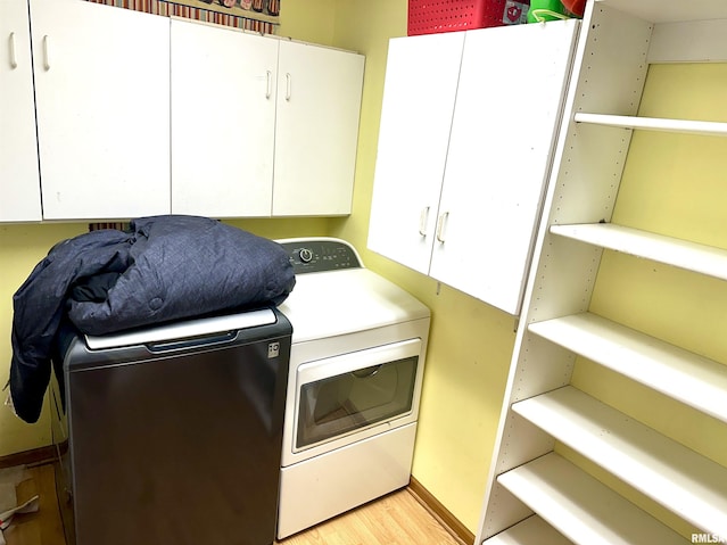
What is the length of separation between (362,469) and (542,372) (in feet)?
3.24

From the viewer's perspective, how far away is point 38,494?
2.14m

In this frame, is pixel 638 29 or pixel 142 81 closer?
pixel 638 29

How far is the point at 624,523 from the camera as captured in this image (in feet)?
4.77

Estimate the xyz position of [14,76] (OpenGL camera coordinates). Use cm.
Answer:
(-115, 64, -166)

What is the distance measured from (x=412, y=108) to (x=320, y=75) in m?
0.69

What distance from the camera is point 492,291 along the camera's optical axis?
5.09 feet

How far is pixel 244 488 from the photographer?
1824 millimetres

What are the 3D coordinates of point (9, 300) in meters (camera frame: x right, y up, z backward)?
(-1.45, -0.12, -2.07)

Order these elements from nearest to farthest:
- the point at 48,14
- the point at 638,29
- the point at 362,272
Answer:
the point at 638,29 < the point at 48,14 < the point at 362,272

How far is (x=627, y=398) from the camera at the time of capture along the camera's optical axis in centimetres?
153

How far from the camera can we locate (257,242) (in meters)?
1.73

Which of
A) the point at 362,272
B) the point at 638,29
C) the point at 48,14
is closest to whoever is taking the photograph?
the point at 638,29

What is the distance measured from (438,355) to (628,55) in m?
1.31

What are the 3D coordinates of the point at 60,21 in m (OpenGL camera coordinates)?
(-1.01, 0.84, -1.69)

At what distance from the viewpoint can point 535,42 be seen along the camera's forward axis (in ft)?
4.47

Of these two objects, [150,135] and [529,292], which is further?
[150,135]

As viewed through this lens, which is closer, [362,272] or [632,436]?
[632,436]

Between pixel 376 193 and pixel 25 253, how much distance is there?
1.44 metres

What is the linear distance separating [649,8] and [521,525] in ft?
5.29

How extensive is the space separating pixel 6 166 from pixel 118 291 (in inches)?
30.4

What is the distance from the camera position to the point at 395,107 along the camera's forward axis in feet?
6.04

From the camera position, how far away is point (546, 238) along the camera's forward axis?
1382mm
